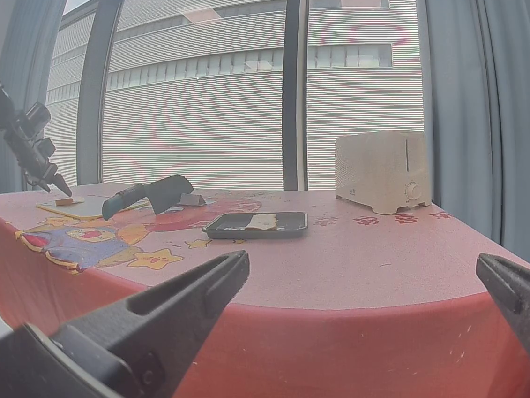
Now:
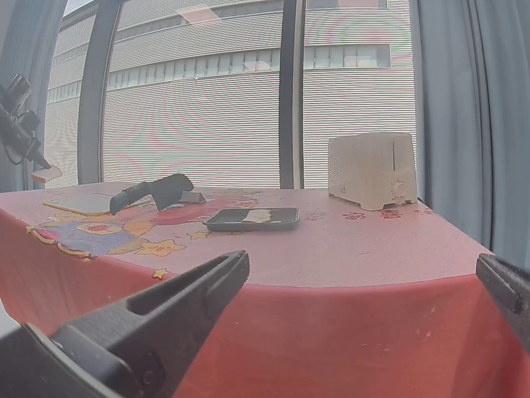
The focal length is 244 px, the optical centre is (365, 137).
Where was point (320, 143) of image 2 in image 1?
[324, 144]
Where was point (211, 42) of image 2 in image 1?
[212, 41]
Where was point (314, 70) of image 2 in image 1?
[316, 69]
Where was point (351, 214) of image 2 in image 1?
[363, 218]
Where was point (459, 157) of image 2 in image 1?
[469, 157]
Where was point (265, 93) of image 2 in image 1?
[265, 93]
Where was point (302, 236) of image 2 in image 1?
[311, 244]
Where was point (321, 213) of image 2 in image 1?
[330, 218]
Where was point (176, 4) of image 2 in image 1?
[178, 4]
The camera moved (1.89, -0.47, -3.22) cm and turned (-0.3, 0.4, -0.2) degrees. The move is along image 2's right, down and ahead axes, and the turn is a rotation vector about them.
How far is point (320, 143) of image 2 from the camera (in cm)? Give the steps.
Match in image 1: (324, 144)
Lens distortion: small
Corrected for the turn = (324, 144) rotated by (0.3, -0.4, 0.2) degrees = (322, 143)
Parallax in x = 322 - 320 = 2 px, too small to triangulate
Estimated depth ~ 112.5 cm
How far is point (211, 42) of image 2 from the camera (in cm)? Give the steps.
Match in image 1: (212, 41)
Lens distortion: too large to triangulate
Estimated depth ~ 112.9 cm
